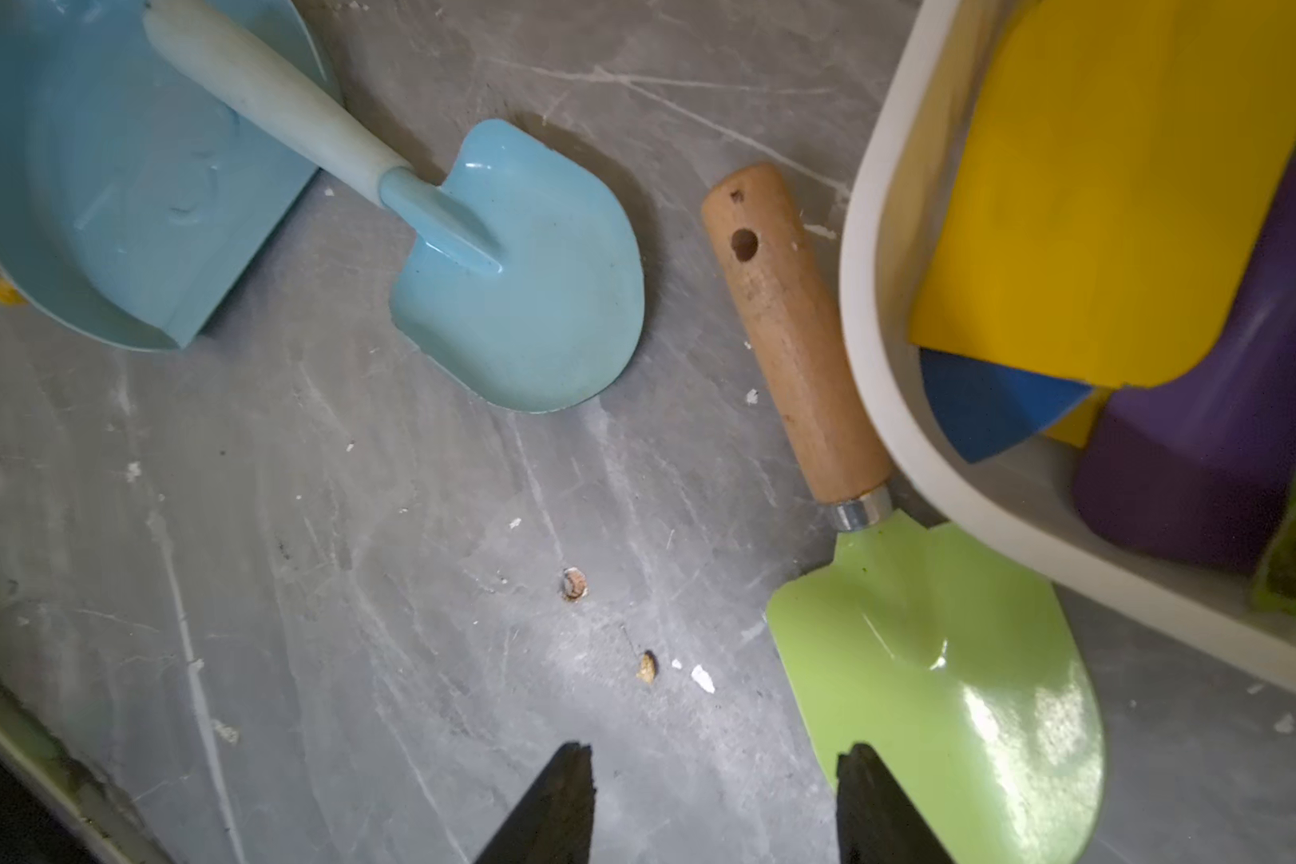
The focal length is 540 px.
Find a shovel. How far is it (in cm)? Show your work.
Location: (516, 295)
Edges: (258, 38), (624, 367)
Apparent size = √((624 - 258)² + (367 - 38)²) = 492 px
Actual size ≈ 17.0 cm
Distance = focal length · actual size / apparent size = 540 · 17.0 / 492 = 18.7 cm
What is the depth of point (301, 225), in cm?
20.8
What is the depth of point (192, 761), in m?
0.223
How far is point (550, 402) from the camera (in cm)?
17.4
